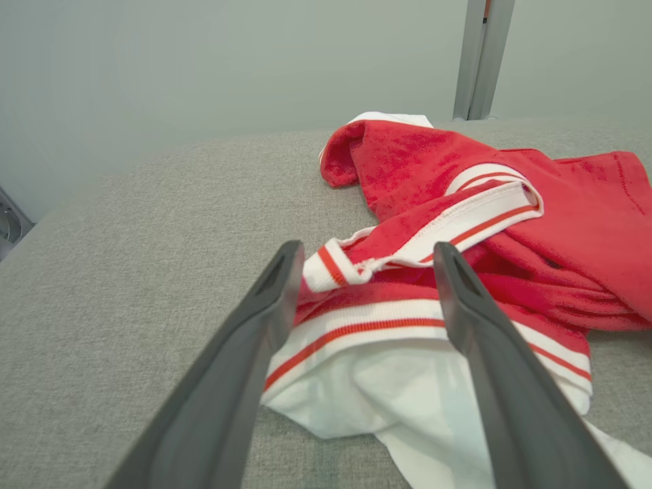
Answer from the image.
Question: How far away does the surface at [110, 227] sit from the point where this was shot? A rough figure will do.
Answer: The camera is 27 cm from the surface at [110, 227].

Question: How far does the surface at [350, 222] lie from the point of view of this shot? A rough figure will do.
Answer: Looks like 23 cm.

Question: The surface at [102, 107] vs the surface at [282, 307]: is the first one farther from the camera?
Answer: Yes

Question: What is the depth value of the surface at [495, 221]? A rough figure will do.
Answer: About 16 cm from the camera.

